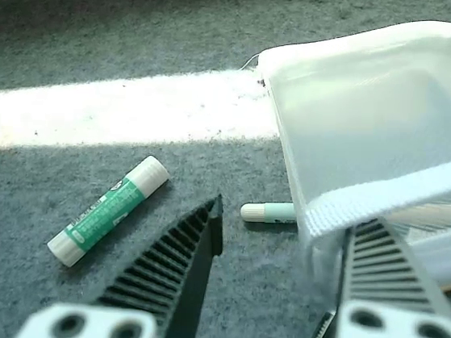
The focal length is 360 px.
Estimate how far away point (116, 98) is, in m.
0.292
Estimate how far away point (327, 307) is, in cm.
19.4
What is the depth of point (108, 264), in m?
0.214
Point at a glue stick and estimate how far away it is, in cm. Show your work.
Position in the image: (93, 224)
Edges: (99, 199), (118, 222)
Size in the image = √((118 - 99)² + (222 - 199)²) = 30 px
Actual size ≈ 1.8 cm
Depth = focal length · actual size / size in the image = 360 · 1.8 / 30 = 21.6 cm
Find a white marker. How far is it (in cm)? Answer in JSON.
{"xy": [265, 212], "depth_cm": 21.6}
